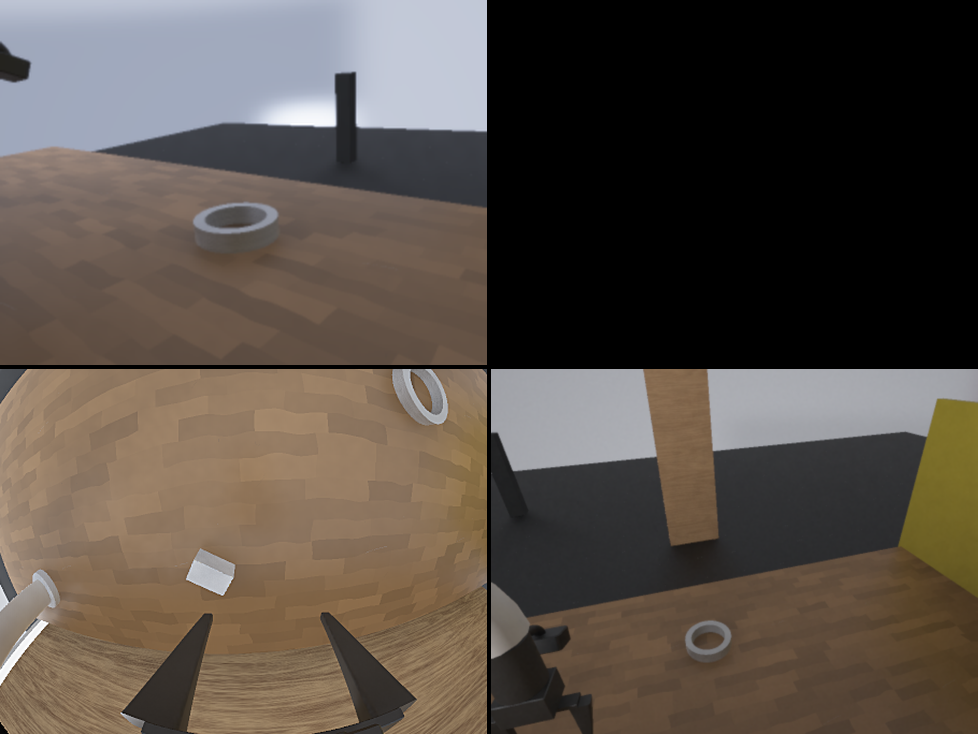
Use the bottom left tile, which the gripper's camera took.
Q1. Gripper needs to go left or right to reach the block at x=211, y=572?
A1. Left

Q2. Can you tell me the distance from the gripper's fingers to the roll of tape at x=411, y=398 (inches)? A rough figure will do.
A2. ~12 in

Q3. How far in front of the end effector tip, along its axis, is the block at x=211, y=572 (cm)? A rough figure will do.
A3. ~8 cm

